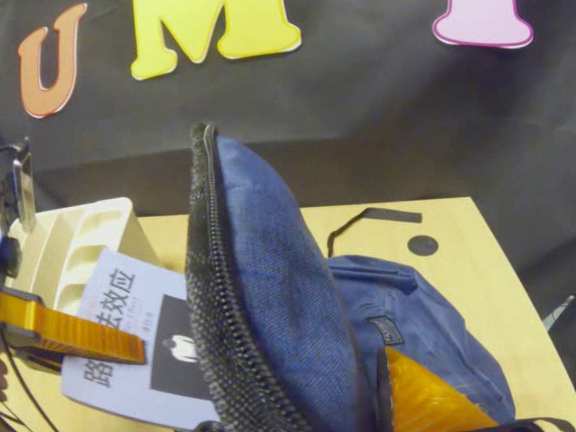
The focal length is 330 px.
Tell me how far it is between point (246,68) and the desk at (490,294). About 61.9 cm.
What's the distance from my viewpoint to the desk at (490,294)? About 44.1 cm.
Distance of point (575,46) from the lens? About 34.6 cm.
Depth estimate for point (409,105), please. About 53.4 cm.
Tell me how far it is between point (206,350) and point (473,154). About 65.4 cm.
